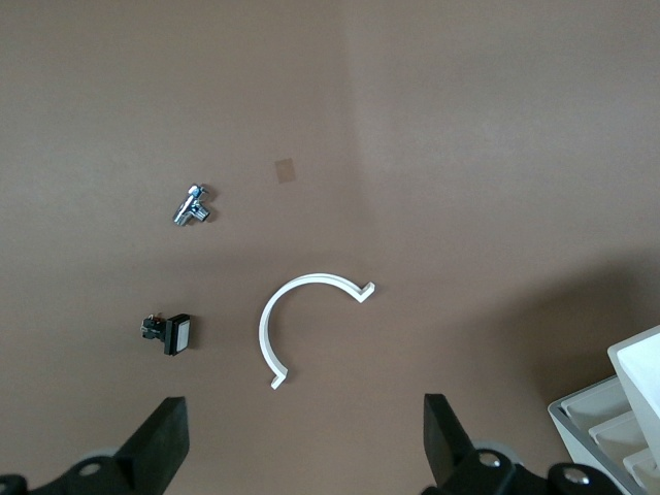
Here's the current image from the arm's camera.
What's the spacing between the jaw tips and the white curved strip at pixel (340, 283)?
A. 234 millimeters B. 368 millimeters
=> B.
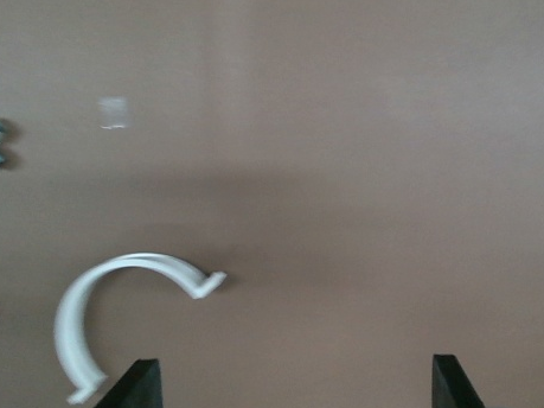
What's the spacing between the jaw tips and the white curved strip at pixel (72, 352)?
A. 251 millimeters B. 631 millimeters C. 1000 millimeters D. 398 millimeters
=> D.
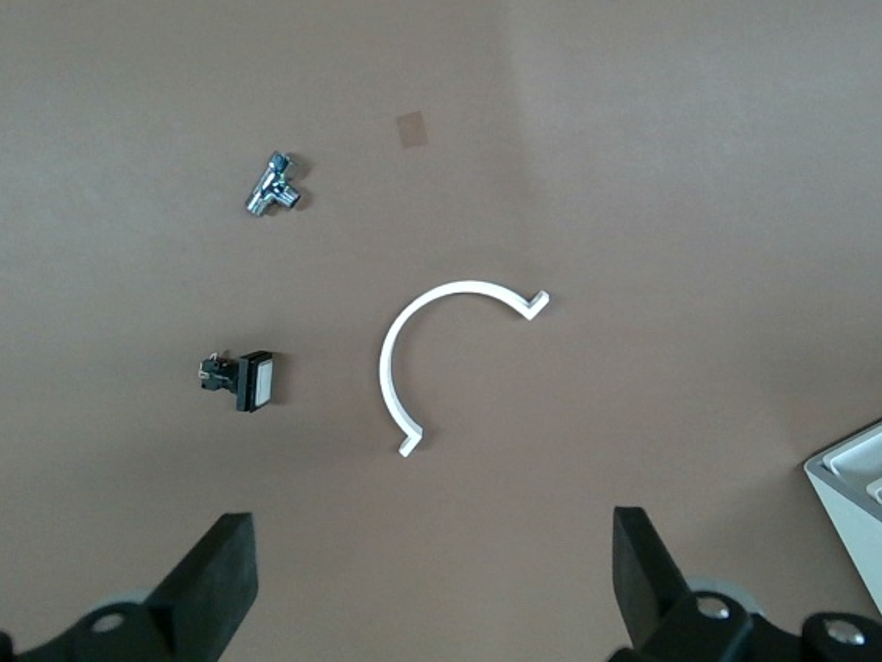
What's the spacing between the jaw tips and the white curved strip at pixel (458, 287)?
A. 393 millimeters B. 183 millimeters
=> A.
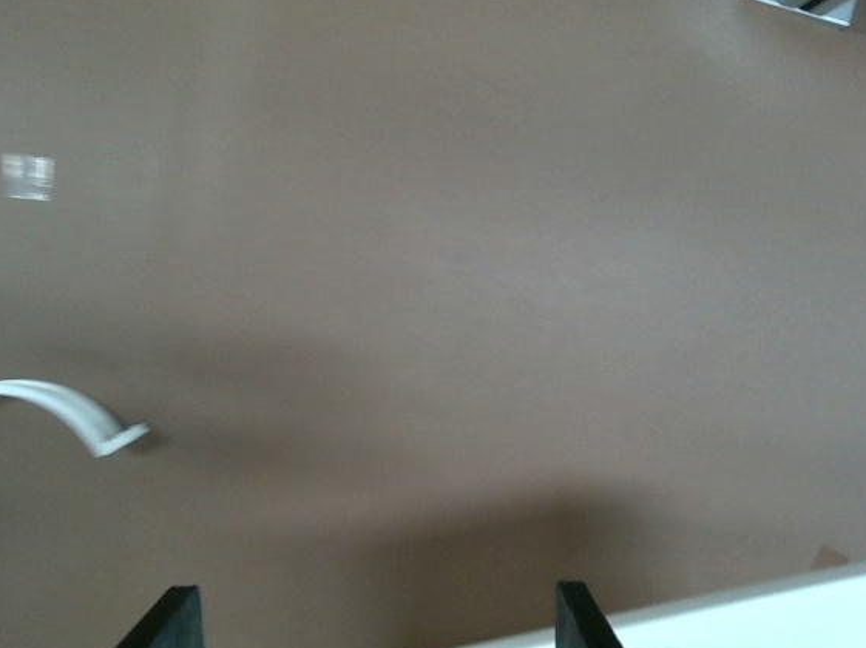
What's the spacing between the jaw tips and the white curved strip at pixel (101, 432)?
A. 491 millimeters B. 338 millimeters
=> B.
